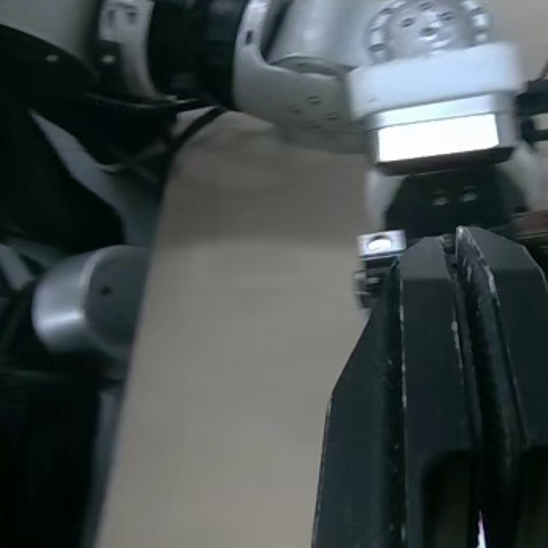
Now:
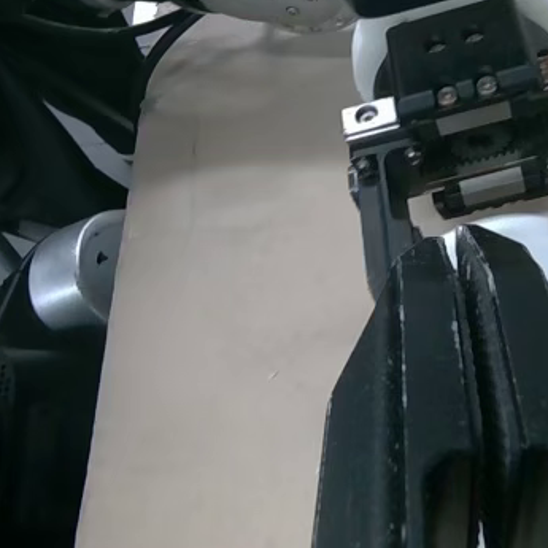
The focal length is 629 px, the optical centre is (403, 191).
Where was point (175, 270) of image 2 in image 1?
[191, 324]
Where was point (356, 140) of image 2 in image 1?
[371, 260]
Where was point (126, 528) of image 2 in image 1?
[140, 542]
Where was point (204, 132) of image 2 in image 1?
[222, 204]
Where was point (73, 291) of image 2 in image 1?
[77, 319]
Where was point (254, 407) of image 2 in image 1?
[253, 448]
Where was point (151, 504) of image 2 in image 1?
[162, 523]
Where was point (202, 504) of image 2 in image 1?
[205, 526]
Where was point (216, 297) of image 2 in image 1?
[225, 351]
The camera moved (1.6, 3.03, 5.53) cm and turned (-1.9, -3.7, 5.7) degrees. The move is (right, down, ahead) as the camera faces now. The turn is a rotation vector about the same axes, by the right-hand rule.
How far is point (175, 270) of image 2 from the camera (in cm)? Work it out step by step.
In image 1: (191, 324)
Lens distortion: small
With the camera's turn undone = (191, 324) rotated by (1.9, 3.7, -5.7) degrees = (249, 318)
Shift in x = 249 - 175 = 74 px
Pixels from centre = 249 - 403 = -154 px
Depth = (focal length * move right - pixels from centre * move ahead) / shift = (629 * 1.6 - (-154) * 5.53) / 74 = (1006.4 - (-851.62)) / 74 = 1858.02 / 74 = 25.1 cm
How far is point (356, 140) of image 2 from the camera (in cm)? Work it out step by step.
In image 1: (371, 260)
Lens distortion: small
With the camera's turn undone = (371, 260) rotated by (1.9, 3.7, -5.7) degrees = (418, 240)
Shift in y = 240 - 140 = 100 px
Pixels from centre = 240 - 191 = 49 px
Depth = (focal length * move down - pixels from centre * move ahead) / shift = (629 * 3.03 - 49 * 5.53) / 100 = (1905.87 - 270.97) / 100 = 1634.9 / 100 = 16.3 cm
